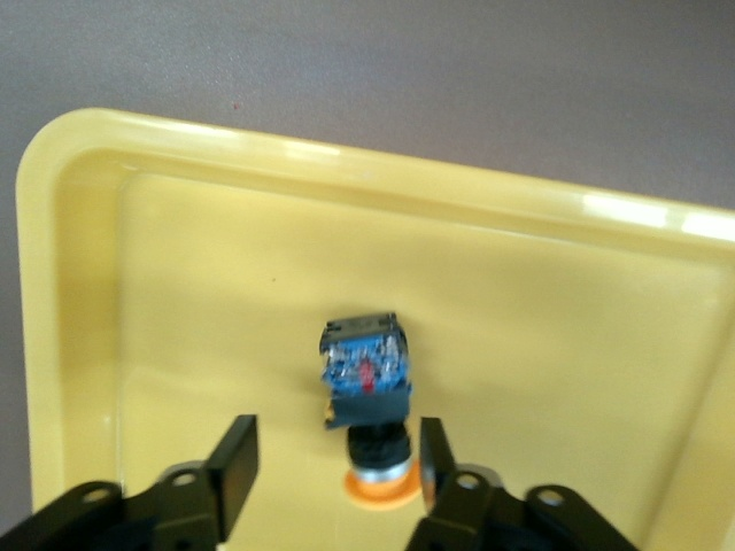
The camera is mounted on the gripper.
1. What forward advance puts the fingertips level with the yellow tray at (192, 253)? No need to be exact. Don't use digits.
forty-eight millimetres
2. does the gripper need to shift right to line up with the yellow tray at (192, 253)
no
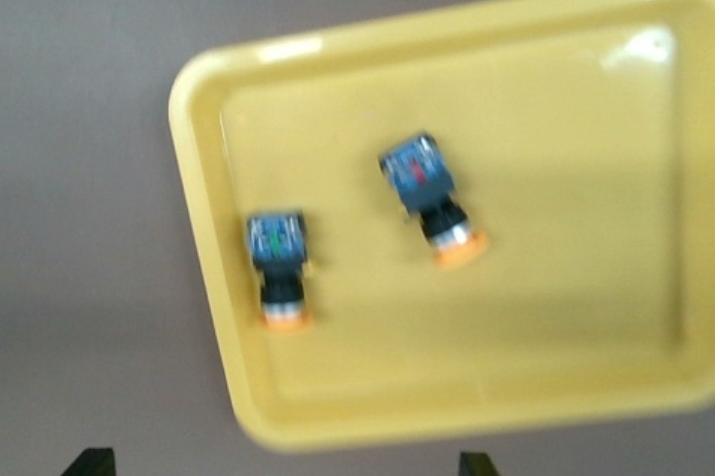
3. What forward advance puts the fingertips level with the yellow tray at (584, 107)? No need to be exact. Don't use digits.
two hundred twelve millimetres
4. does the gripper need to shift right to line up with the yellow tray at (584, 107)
yes
